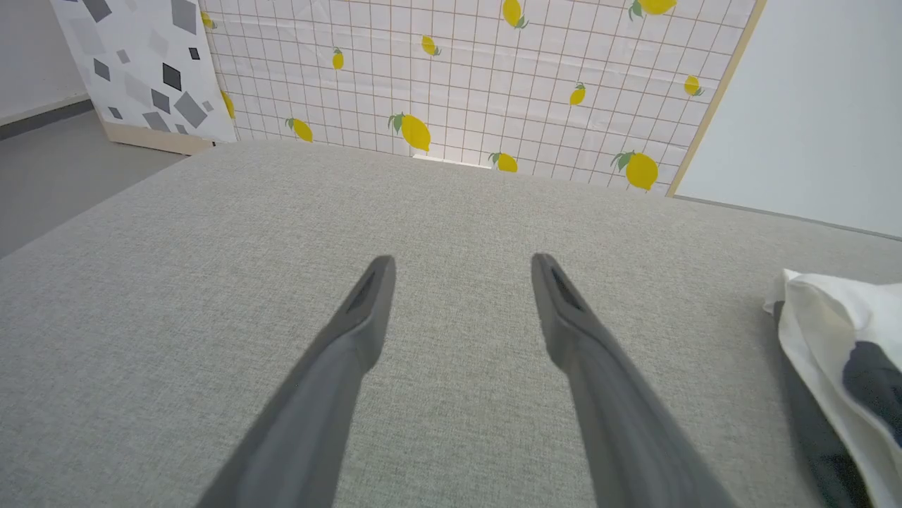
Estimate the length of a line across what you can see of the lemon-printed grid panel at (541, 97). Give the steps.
Real size ≈ 119.3 cm
Endpoints: (230, 97), (712, 97)
Size in pixels = 712 - 230 = 482 px
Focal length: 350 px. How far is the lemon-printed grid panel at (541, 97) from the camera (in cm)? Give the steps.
Depth = focal length · real size / size in pixels = 350 · 119.3 / 482 = 86.6 cm
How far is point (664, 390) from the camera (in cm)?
19.2
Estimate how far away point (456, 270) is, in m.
0.26
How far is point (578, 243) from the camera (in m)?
0.30
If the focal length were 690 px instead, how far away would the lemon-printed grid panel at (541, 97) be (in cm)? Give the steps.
Depth = focal length · real size / size in pixels = 690 · 119.3 / 482 = 170.8 cm
